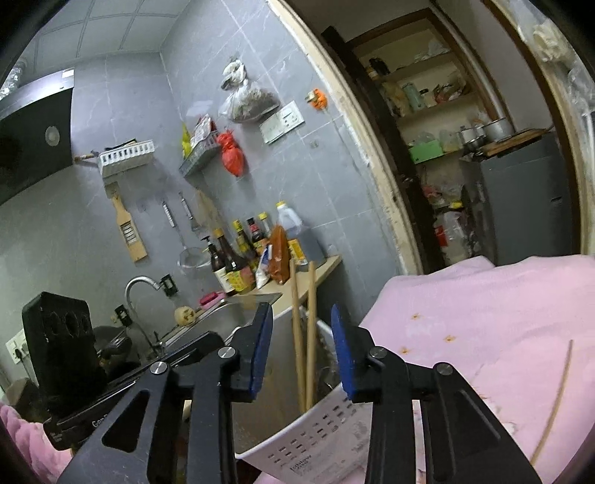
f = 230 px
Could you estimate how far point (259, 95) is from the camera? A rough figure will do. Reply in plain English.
Estimated at 24 in.
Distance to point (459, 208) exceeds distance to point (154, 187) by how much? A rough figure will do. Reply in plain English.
by 20 in
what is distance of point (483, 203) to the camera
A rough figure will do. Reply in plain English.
I'd say 32 in.
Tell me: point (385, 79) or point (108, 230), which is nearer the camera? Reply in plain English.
Point (108, 230) is closest.
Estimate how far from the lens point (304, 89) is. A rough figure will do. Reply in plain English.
Maybe 24 in.
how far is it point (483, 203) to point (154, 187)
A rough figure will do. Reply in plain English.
Somewhere around 59 in.
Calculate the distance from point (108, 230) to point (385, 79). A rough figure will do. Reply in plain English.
About 82 in, straight-line.
